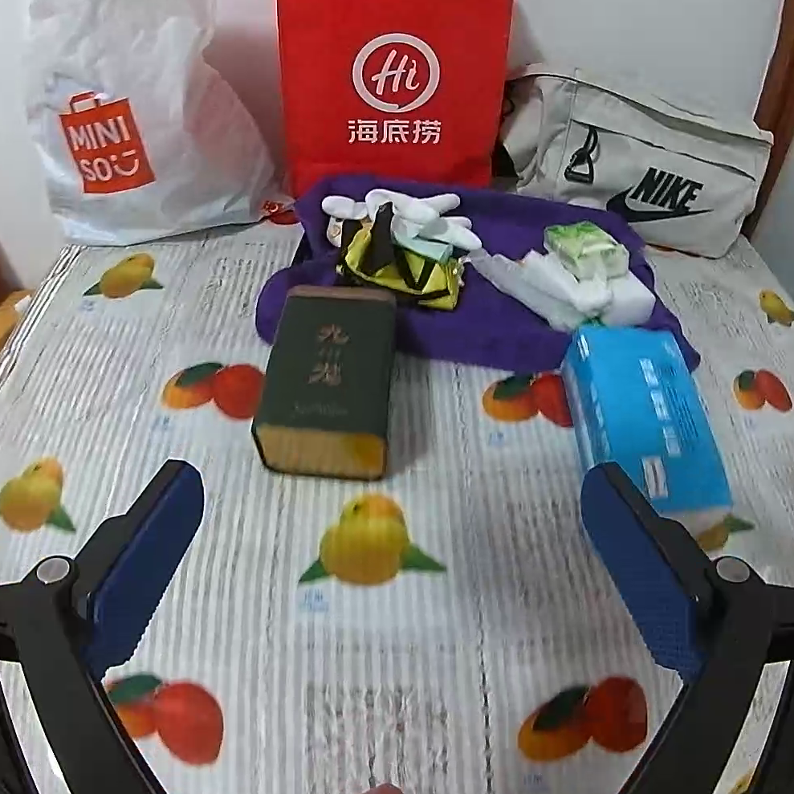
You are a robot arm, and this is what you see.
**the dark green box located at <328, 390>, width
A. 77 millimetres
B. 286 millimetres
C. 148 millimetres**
A

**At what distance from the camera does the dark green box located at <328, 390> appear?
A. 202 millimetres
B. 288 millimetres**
B

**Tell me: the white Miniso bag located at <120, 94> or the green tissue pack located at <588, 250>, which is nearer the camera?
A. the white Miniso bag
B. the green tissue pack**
A

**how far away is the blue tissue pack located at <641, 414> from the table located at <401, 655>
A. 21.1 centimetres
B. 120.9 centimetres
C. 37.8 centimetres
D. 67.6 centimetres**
A

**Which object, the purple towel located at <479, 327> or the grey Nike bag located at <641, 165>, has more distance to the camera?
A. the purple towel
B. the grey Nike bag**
B

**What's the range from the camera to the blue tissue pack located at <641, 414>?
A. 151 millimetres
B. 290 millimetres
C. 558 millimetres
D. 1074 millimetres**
B

